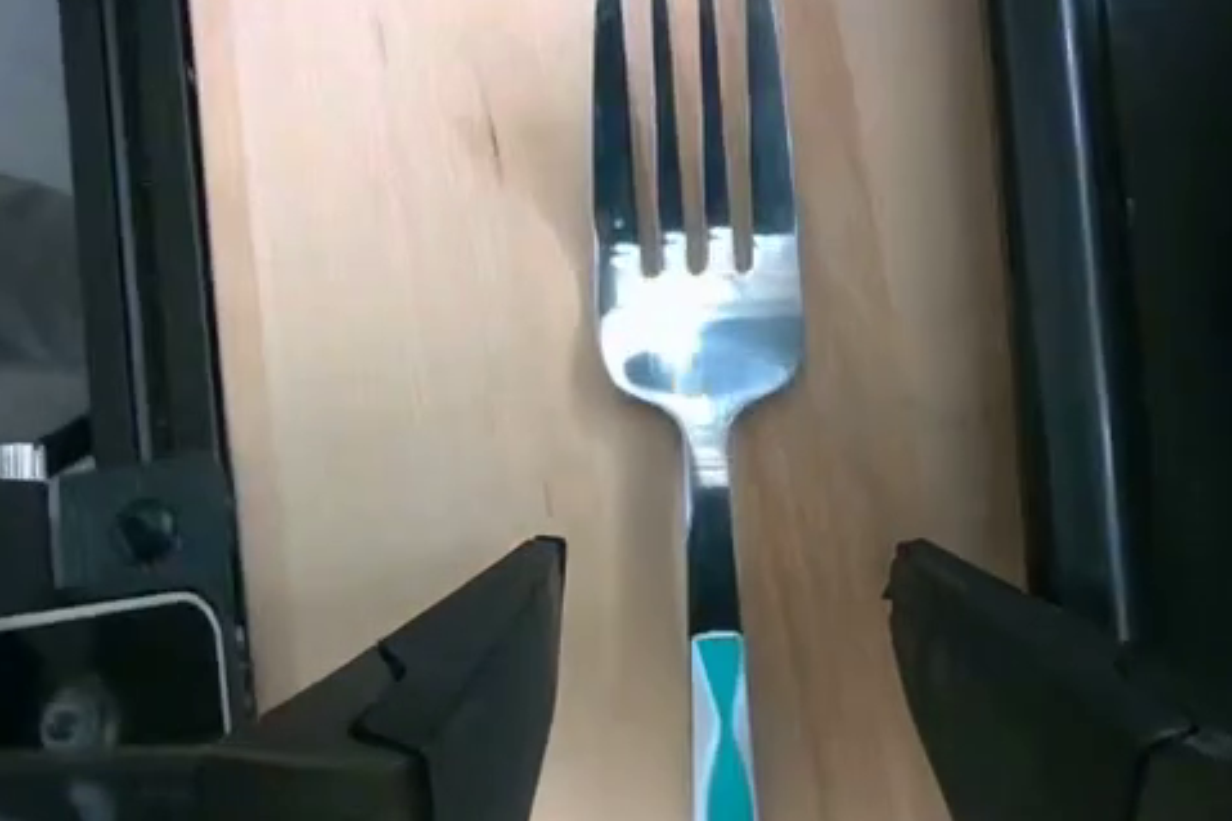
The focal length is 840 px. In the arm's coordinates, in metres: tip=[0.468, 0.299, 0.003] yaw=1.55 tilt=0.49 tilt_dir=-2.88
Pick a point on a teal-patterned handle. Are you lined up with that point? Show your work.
Teal-patterned handle: pixel (726, 770)
Going straight down, the gripper lands at: (749, 583)
Gap right in the image ~ -0.004 m
Gap up in the image ~ -0.023 m
Image right, in the arm's axes = (cos(yaw), sin(yaw)) = (cos(1.55), sin(1.55)) = (0.021, 1.000)
Image up, in the arm's axes = (-sin(yaw), cos(yaw)) = (-1.000, 0.021)
Move = gap right * image right + gap up * image up = -0.004 * (0.021, 1.000) + (-0.023) * (-1.000, 0.021) = (0.023, -0.004) m
New position = tip + move = (0.468, 0.299) + (0.023, -0.004) = (0.491, 0.295) m
Distance to move = sqrt(0.023**2 + (-0.004)**2) = 0.023 m
Lined up (within 0.02 m)? 0.023 >= 0.02, so no
